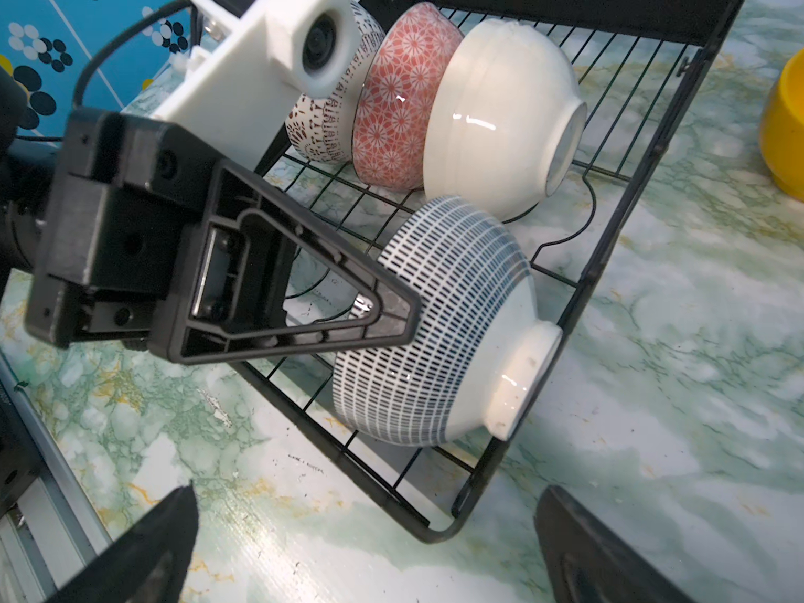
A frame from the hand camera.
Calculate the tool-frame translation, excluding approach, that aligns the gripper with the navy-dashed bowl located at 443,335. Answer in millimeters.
Shift 31 mm right and 21 mm up.

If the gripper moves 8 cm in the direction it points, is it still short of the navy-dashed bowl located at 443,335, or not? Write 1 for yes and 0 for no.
0

